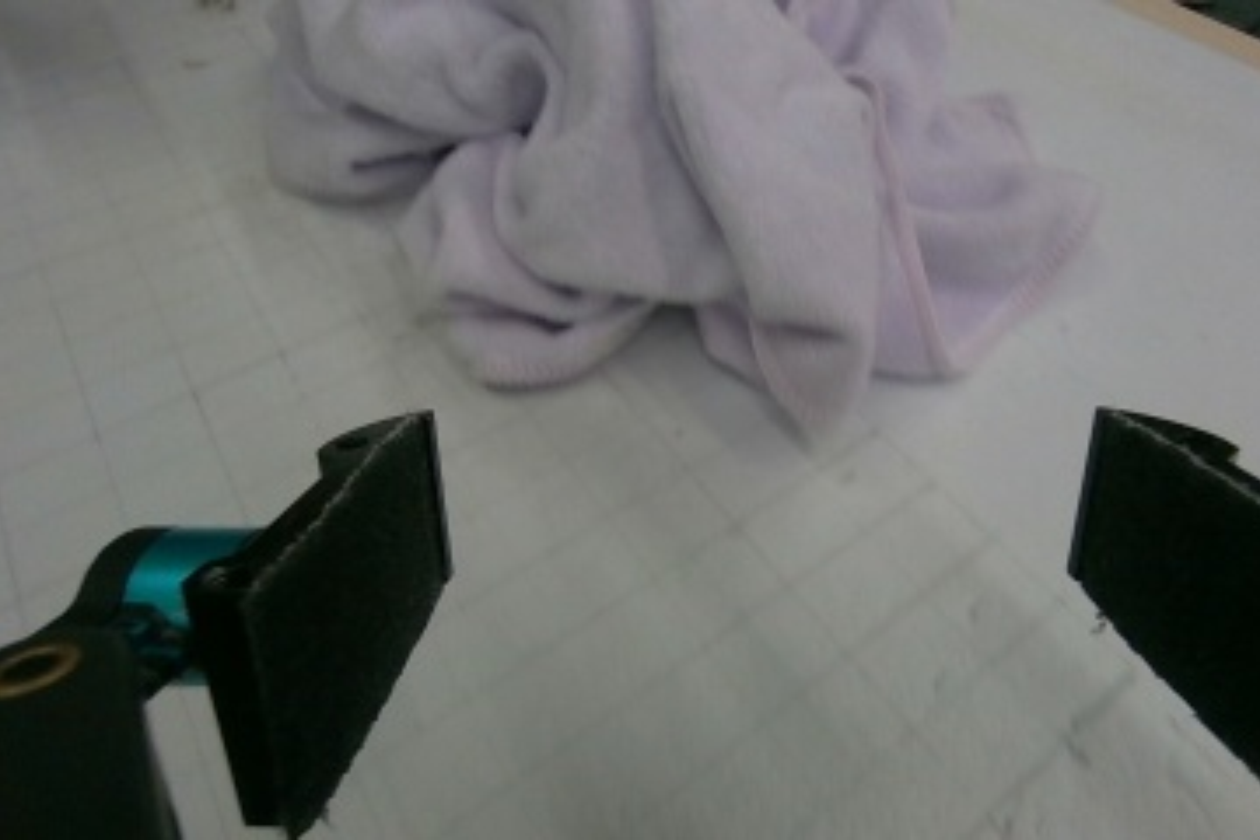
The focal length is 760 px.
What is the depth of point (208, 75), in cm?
30.0
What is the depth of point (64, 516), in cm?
18.0
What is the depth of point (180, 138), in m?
0.274
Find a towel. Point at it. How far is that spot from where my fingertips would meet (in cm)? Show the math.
Where the fingertips would meet: at (738, 463), depth: about 11.2 cm
Towel: at (708, 173), depth: about 16.7 cm
Ahead = object depth - fingertip depth = 16.7 - 11.2 = 5.5 cm
Right of the fingertips: about -0.2 cm
Down from the fingertips: about -6.1 cm
Distance = sqrt(ahead^2 + right^2 + down^2) = sqrt(5.5^2 + (-0.2)^2 + (-6.1)^2) = 8.2 cm
